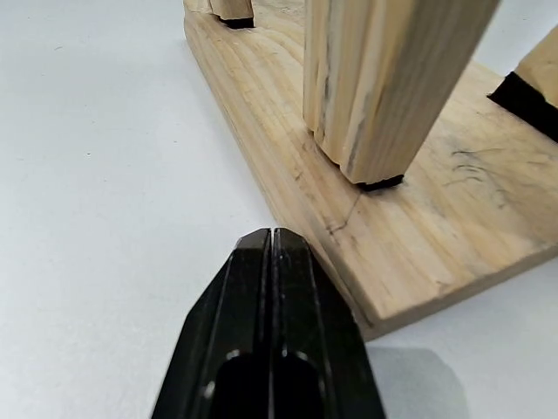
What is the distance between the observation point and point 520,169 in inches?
3.98

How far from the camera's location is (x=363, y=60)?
2.56 inches

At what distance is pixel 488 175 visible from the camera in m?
0.097

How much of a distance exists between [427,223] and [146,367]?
0.320ft

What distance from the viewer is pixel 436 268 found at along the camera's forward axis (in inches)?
2.87

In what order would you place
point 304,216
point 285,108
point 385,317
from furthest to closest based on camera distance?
point 285,108 → point 304,216 → point 385,317

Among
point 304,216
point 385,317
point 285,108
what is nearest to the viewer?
point 385,317

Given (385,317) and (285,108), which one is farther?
(285,108)

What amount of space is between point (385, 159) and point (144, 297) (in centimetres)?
9.3

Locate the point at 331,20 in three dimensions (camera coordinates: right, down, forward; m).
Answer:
(0.014, -0.054, 0.070)

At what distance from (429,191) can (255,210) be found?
7.0 centimetres

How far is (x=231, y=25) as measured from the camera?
161mm

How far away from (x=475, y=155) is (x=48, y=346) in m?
0.164

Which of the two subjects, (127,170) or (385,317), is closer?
(385,317)

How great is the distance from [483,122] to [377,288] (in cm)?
10.4

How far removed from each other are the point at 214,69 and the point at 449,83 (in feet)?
0.399

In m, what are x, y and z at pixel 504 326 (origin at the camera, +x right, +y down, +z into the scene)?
(0.081, 0.037, 0.094)

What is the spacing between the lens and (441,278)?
0.234 ft

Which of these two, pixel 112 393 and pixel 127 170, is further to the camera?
pixel 127 170

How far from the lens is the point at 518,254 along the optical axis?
3.06 inches

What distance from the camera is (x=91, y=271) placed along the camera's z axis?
0.317ft

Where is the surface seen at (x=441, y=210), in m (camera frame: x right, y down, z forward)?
(0.052, -0.004, 0.085)

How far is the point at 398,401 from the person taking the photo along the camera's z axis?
0.079 metres
